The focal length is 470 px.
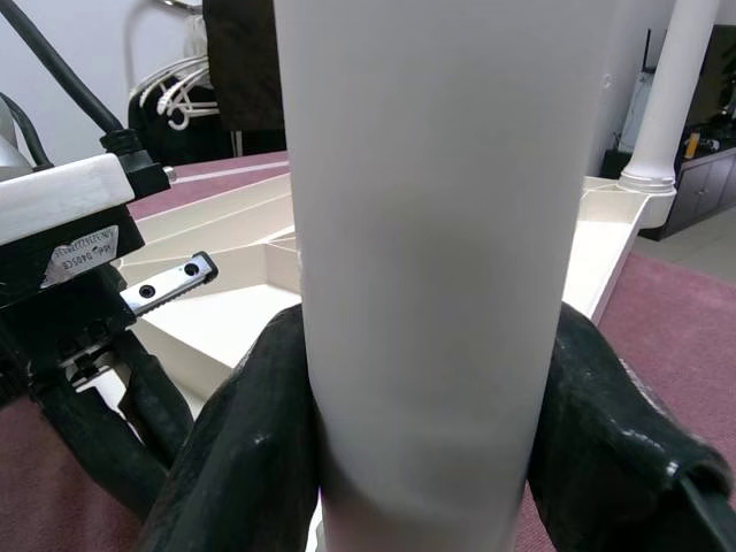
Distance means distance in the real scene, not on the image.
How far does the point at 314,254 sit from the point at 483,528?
0.047 metres

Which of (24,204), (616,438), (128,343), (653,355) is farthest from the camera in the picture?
(653,355)

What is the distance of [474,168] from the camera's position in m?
0.051

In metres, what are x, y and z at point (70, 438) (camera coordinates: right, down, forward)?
(-0.096, 0.055, 0.148)

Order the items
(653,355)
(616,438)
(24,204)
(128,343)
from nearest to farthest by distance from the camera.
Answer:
(616,438), (24,204), (128,343), (653,355)

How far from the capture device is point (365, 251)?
0.055m

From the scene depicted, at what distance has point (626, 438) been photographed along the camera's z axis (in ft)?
0.174

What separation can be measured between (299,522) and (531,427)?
35 millimetres

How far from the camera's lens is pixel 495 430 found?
0.198ft

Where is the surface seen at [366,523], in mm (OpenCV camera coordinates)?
(0, 38, 67)

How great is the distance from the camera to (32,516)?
16.1cm

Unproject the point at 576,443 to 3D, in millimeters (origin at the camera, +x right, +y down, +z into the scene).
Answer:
(27, 22, 58)

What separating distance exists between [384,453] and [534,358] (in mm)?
23

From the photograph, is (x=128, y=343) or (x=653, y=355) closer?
(x=128, y=343)

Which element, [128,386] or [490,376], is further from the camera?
[128,386]

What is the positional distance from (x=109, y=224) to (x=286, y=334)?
9.2 centimetres

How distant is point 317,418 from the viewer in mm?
66

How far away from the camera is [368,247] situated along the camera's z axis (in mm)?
55

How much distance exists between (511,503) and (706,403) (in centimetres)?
22.1

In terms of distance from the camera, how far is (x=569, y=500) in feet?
0.199

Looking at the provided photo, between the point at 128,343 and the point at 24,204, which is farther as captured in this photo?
the point at 128,343

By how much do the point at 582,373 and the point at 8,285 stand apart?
0.139 metres

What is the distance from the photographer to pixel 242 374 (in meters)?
0.064
